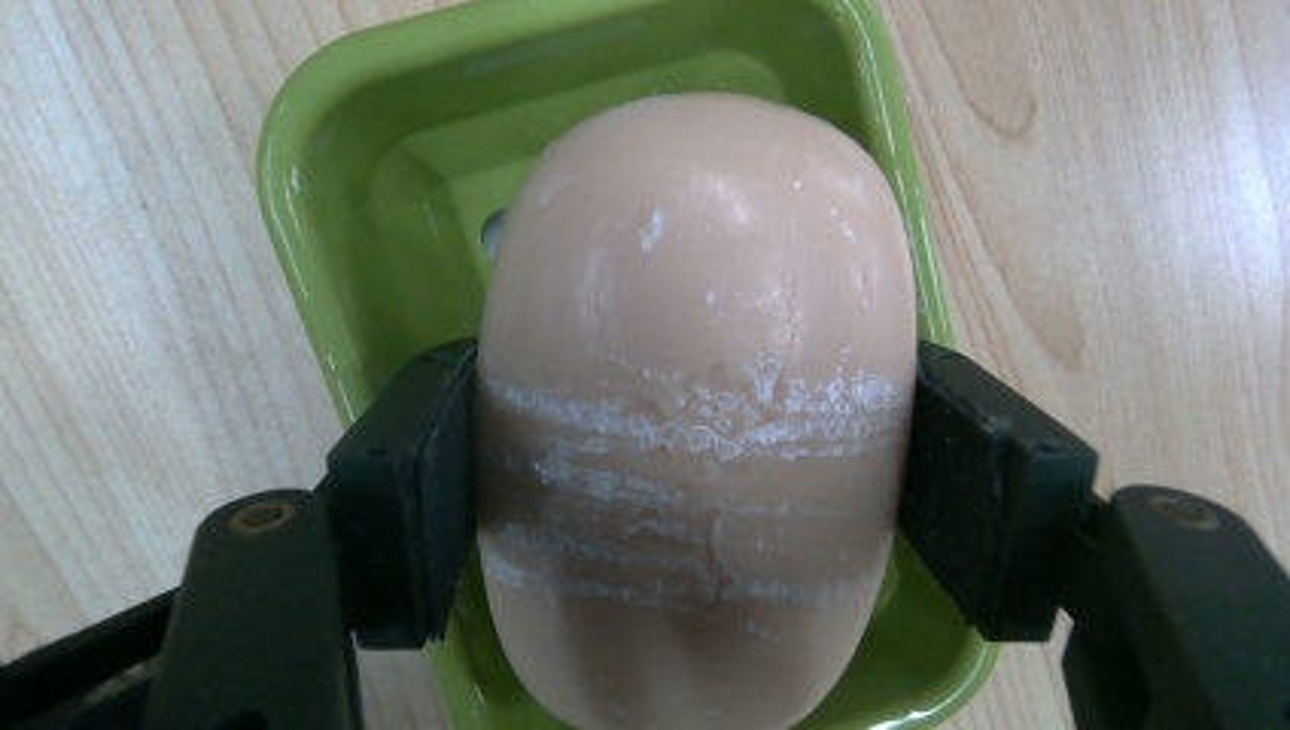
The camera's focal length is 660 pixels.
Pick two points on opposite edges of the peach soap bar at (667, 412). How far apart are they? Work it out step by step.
Real span ~ 5.6 cm
Edge pixels: (479, 412), (911, 412)
Span in the image = 911 - 479 = 432 px
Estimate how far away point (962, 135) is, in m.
0.133
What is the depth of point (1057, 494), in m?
0.070
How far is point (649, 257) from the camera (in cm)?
7.5
